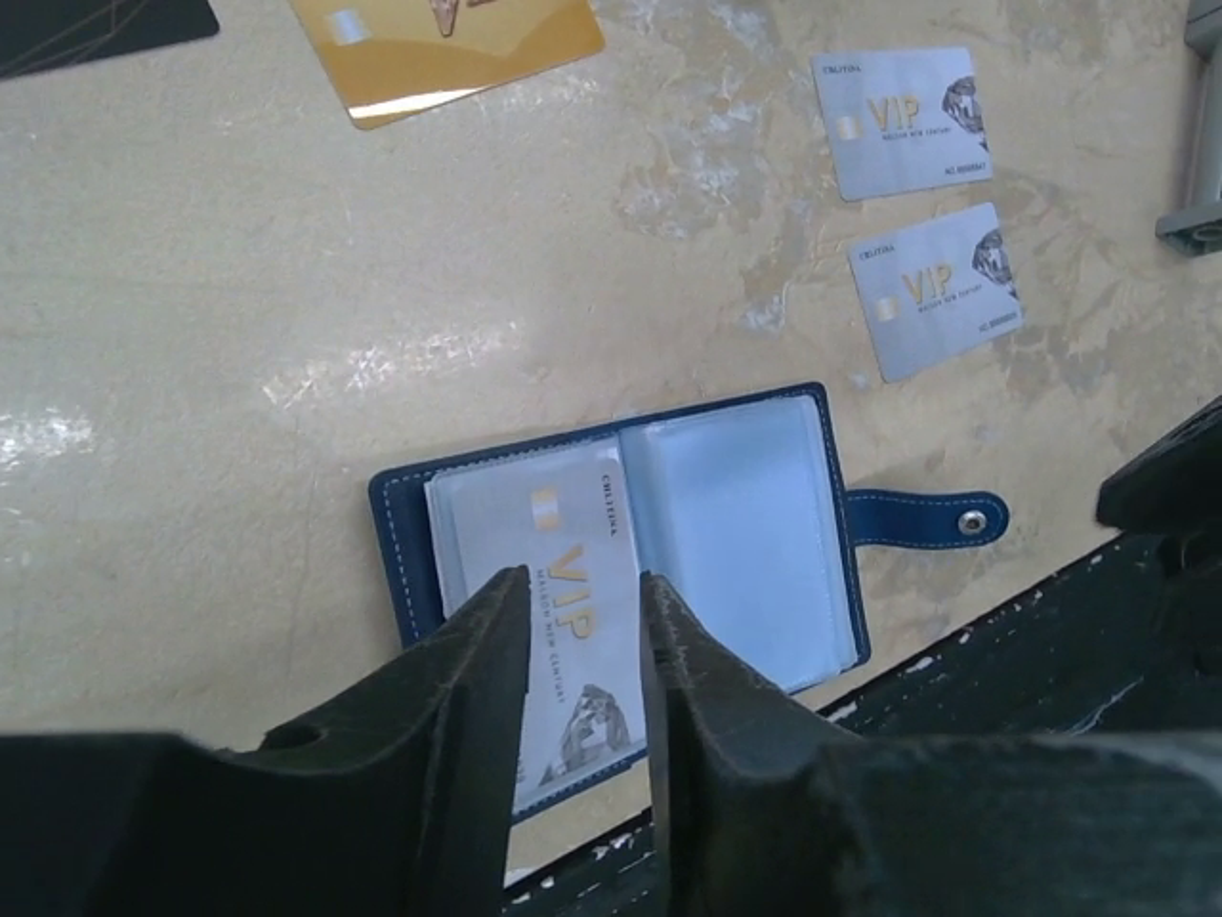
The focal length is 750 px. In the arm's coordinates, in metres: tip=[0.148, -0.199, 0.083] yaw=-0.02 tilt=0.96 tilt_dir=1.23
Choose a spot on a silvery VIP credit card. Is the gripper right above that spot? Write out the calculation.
Silvery VIP credit card: at (545, 511)
Where the gripper would land: (496, 563)
Gap right in the picture ≈ 0.014 m
Gap up in the picture ≈ 0.014 m
Picture right, in the arm's axes = (cos(yaw), sin(yaw)) = (cos(-0.02), sin(-0.02)) = (1.000, -0.020)
Picture up, in the arm's axes = (-sin(yaw), cos(yaw)) = (0.020, 1.000)
Move = gap right × picture right + gap up × picture up = 0.014 × (1.000, -0.020) + 0.014 × (0.020, 1.000) = (0.014, 0.014) m
Target = tip + move = (0.148, -0.199) + (0.014, 0.014) = (0.162, -0.185) m
Length of the move = √(0.014² + 0.014²) = 0.01980 m
Lined up (within 0.02 m)? 0.01980 < 0.02, so yes
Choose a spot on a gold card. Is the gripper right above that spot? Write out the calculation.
Gold card: at (392, 62)
Where the gripper would land: (496, 563)
Gap right in the picture ≈ -0.030 m
Gap up in the picture ≈ 0.138 m
Picture right, in the arm's axes = (cos(yaw), sin(yaw)) = (cos(-0.02), sin(-0.02)) = (1.000, -0.020)
Picture up, in the arm's axes = (-sin(yaw), cos(yaw)) = (0.020, 1.000)
Move = gap right × picture right + gap up × picture up = -0.030 × (1.000, -0.020) + 0.138 × (0.020, 1.000) = (-0.027, 0.139) m
Target = tip + move = (0.148, -0.199) + (-0.027, 0.139) = (0.121, -0.060) m
Length of the move = √((-0.027)² + 0.139²) = 0.142 m
Lined up (within 0.02 m)? 0.142 ≥ 0.02, so no
